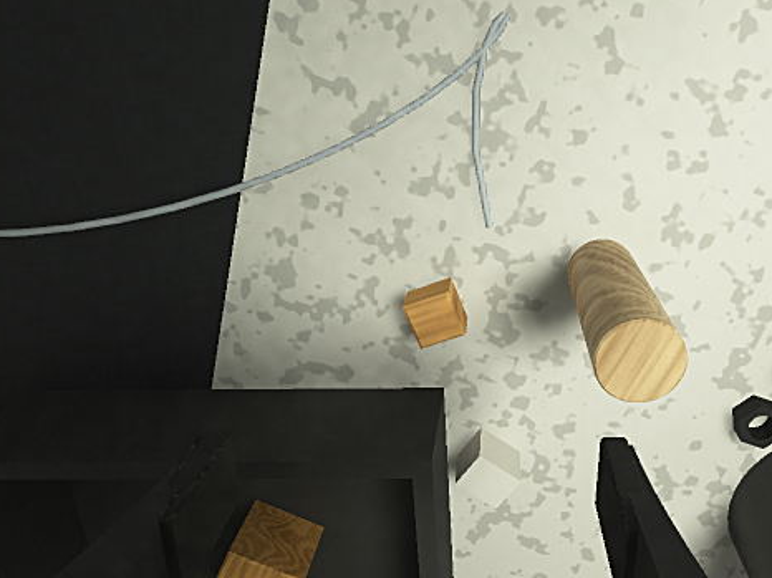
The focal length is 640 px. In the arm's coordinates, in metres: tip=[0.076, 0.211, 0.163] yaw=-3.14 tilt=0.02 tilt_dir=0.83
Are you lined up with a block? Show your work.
Block: at (434, 313)
Spot straight below the gripper: (448, 305)
Error right in the image ≈ -0.006 m
Error up in the image ≈ -0.003 m
Image right, in the arm's axes = (cos(yaw), sin(yaw)) = (cos(-3.14), sin(-3.14)) = (-1.000, -0.002)
Image up, in the arm's axes = (-sin(yaw), cos(yaw)) = (0.002, -1.000)
Move = error right × image right + error up × image up = -0.006 × (-1.000, -0.002) + (-0.003) × (0.002, -1.000) = (0.006, 0.003) m
New position = tip + move = (0.076, 0.211) + (0.006, 0.003) = (0.082, 0.214) m
Distance to move = √(0.006² + 0.003²) = 0.007 m
Lined up (within 0.02 m)? 0.007 < 0.02, so yes
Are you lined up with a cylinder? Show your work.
Cylinder: at (625, 323)
Spot straight below the gripper: (448, 305)
Error right in the image ≈ 0.056 m
Error up in the image ≈ 0.022 m, after correcting for the viewing angle (in raw pixels, the point is below the landing spot)
Image right, in the arm's axes = (cos(yaw), sin(yaw)) = (cos(-3.14), sin(-3.14)) = (-1.000, -0.002)
Image up, in the arm's axes = (-sin(yaw), cos(yaw)) = (0.002, -1.000)
Move = error right × image right + error up × image up = 0.056 × (-1.000, -0.002) + 0.022 × (0.002, -1.000) = (-0.056, -0.022) m
New position = tip + move = (0.076, 0.211) + (-0.056, -0.022) = (0.020, 0.189) m
Distance to move = √((-0.056)² + (-0.022)²) = 0.060 m
Lined up (within 0.02 m)? 0.060 ≥ 0.02, so no
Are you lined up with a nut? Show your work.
Nut: at (762, 431)
Spot straight below the gripper: (448, 305)
Error right in the image ≈ 0.140 m
Error up in the image ≈ -0.064 m
Image right, in the arm's axes = (cos(yaw), sin(yaw)) = (cos(-3.14), sin(-3.14)) = (-1.000, -0.002)
Image up, in the arm's axes = (-sin(yaw), cos(yaw)) = (0.002, -1.000)
Move = error right × image right + error up × image up = 0.140 × (-1.000, -0.002) + (-0.064) × (0.002, -1.000) = (-0.140, 0.064) m
New position = tip + move = (0.076, 0.211) + (-0.140, 0.064) = (-0.064, 0.275) m
Distance to move = √((-0.140)² + 0.064²) = 0.154 m
Lined up (within 0.02 m)? 0.154 ≥ 0.02, so no
